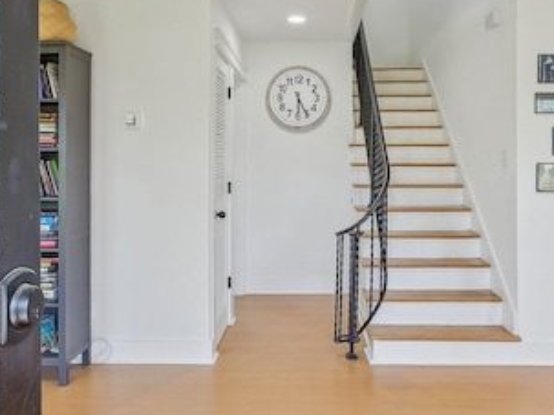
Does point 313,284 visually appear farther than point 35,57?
Yes

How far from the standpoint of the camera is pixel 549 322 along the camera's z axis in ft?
11.9

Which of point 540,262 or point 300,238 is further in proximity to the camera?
point 300,238

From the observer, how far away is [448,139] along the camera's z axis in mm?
5234

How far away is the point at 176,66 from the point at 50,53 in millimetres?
747

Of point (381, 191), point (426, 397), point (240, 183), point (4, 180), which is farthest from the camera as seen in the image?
point (240, 183)

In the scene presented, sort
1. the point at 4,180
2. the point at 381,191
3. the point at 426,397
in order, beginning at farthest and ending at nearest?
the point at 381,191 > the point at 426,397 > the point at 4,180

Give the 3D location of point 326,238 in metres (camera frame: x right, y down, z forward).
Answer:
(0.47, 0.28, 5.44)

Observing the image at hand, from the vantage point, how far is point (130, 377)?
345 cm

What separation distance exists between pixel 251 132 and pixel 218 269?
177cm

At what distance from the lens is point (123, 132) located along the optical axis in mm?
3598

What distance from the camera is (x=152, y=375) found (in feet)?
11.4

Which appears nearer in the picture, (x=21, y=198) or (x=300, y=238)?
(x=21, y=198)

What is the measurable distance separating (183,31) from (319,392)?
2310mm

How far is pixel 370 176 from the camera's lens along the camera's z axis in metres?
4.95

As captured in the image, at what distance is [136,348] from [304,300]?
1917 mm

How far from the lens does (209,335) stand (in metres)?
3.68

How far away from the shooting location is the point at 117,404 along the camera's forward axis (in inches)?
121

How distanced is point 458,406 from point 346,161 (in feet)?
9.09

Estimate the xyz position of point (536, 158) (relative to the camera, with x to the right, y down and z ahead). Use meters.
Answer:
(1.66, -0.32, 3.56)

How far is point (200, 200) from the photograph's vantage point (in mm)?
3606

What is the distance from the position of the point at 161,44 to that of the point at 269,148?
2.04 metres

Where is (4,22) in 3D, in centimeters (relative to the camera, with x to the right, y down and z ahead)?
(-33, -22, 66)
